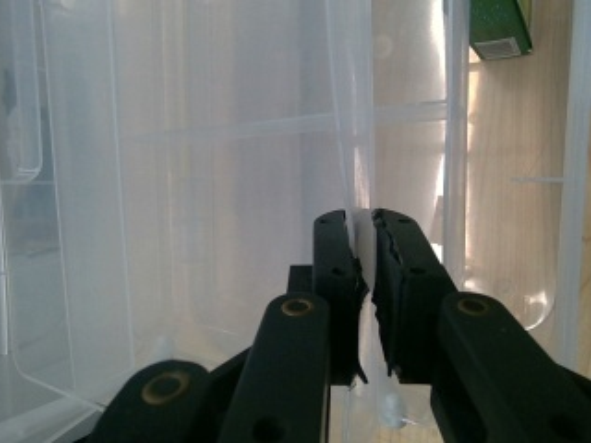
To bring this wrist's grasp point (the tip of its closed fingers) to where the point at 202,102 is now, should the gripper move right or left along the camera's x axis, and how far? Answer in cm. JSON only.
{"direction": "left", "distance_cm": 6.6}

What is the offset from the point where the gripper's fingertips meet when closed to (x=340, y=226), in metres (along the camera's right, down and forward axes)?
(-0.004, -0.006, -0.003)

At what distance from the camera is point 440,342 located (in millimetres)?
71

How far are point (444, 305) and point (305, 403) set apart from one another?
33 mm

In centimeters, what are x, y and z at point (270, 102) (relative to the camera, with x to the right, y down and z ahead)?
(-1.2, -5.7, 19.2)

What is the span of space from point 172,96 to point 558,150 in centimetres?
21.4

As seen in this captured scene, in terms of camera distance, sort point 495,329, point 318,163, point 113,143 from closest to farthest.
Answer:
point 495,329 → point 318,163 → point 113,143

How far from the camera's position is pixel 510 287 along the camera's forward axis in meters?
0.230

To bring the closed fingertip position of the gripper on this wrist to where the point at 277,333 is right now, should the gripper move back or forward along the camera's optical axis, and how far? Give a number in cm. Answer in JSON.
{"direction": "back", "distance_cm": 4.6}

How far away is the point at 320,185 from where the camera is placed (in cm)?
18.7

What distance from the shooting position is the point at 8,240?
30.4 centimetres

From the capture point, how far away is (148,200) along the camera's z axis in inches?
9.63

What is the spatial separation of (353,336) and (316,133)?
0.388 ft

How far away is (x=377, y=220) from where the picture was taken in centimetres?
11.3

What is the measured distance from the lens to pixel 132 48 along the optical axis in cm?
23.2

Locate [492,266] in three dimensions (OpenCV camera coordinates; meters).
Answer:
(0.119, 0.027, 0.235)

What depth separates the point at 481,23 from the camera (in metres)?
0.181

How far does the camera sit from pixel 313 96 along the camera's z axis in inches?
7.06

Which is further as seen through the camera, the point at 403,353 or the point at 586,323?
the point at 586,323

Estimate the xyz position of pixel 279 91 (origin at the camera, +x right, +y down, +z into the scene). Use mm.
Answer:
(-7, -61, 188)

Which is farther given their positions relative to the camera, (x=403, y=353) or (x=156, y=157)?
(x=156, y=157)

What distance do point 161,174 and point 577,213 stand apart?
233 mm

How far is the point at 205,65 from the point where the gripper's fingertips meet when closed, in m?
0.145

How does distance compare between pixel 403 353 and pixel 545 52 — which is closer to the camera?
pixel 403 353

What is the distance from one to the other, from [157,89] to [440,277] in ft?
0.665

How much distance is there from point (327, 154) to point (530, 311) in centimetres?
15.4

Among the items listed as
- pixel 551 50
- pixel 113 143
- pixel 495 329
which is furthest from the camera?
pixel 113 143
